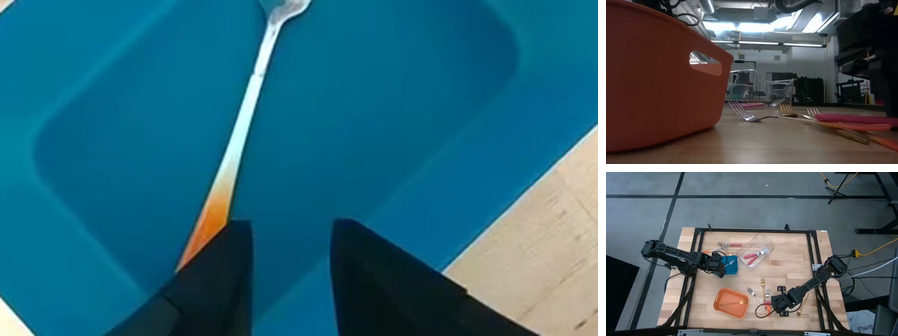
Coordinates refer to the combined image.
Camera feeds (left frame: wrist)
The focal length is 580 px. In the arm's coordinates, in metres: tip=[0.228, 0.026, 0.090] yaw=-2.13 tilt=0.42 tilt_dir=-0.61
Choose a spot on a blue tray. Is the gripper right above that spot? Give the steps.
Blue tray: at (552, 47)
Going straight down, the gripper lands at: (259, 214)
Gap right in the picture ≈ 0.101 m
Gap up in the picture ≈ 0.057 m
Picture right, in the arm's axes = (cos(yaw), sin(yaw)) = (cos(-2.13), sin(-2.13)) = (-0.531, -0.848)
Picture up, in the arm's axes = (-sin(yaw), cos(yaw)) = (0.848, -0.531)
Move = gap right · picture right + gap up · picture up = 0.101 · (-0.531, -0.848) + 0.057 · (0.848, -0.531) = (-0.005, -0.116) m
Target = tip + move = (0.228, 0.026) + (-0.005, -0.116) = (0.223, -0.090) m
Distance to move = √((-0.005)² + (-0.116)²) = 0.116 m
Lined up (within 0.02 m)? 0.116 ≥ 0.02, so no
